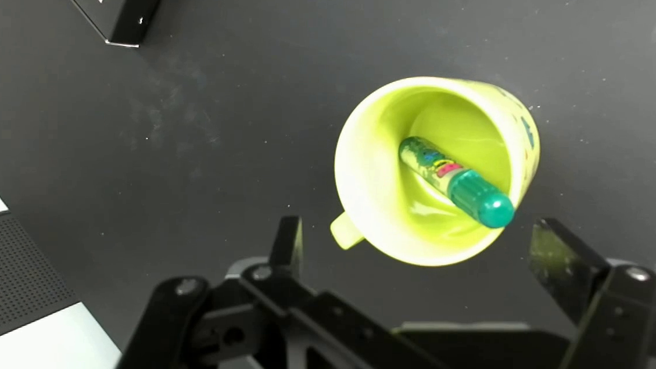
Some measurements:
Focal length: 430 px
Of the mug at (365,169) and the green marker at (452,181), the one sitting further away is the mug.
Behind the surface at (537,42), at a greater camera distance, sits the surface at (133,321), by 11 in.
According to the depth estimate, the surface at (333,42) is 12 in from the camera.
